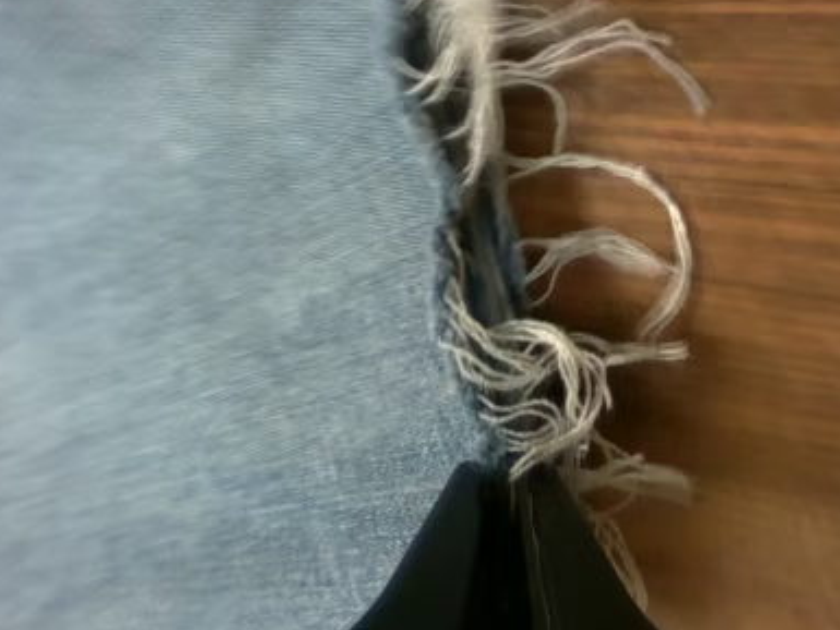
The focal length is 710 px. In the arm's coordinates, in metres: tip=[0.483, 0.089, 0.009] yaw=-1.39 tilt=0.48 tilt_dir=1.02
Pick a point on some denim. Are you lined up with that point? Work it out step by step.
Denim: pixel (147, 428)
Spot straight below the gripper: (533, 457)
Gap right in the image: about -0.074 m
Gap up in the image: about -0.005 m (measured parallel to the ground, though from here the point appears above the landing spot)
Image right, in the arm's axes = (cos(yaw), sin(yaw)) = (cos(-1.39), sin(-1.39)) = (0.180, -0.984)
Image up, in the arm's axes = (-sin(yaw), cos(yaw)) = (0.984, 0.180)
Move = gap right * image right + gap up * image up = -0.074 * (0.180, -0.984) + (-0.005) * (0.984, 0.180) = (-0.018, 0.072) m
Target = tip + move = (0.483, 0.089) + (-0.018, 0.072) = (0.465, 0.161) m
Length of the move = sqrt((-0.018)^2 + 0.072^2) = 0.074 m
Lined up (within 0.02 m)? 0.074 >= 0.02, so no
